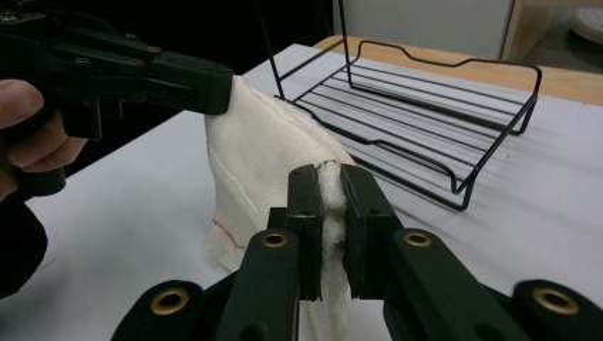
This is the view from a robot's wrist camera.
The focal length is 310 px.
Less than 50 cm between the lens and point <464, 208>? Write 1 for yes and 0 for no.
1

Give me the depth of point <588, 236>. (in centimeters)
20.3

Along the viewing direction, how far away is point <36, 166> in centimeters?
17.1

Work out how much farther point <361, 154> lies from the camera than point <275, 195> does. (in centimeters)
16.8

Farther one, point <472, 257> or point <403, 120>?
point <403, 120>

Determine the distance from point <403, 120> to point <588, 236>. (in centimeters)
17.9

